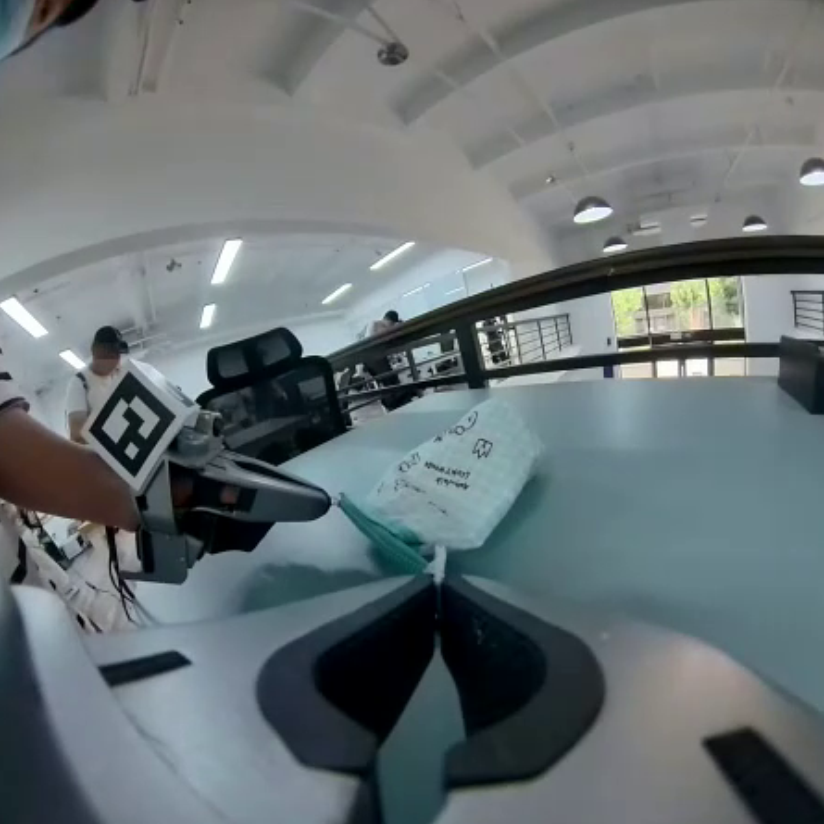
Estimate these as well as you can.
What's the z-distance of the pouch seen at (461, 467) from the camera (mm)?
Approx. 222 millimetres
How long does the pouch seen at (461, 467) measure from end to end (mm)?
Approx. 155 millimetres
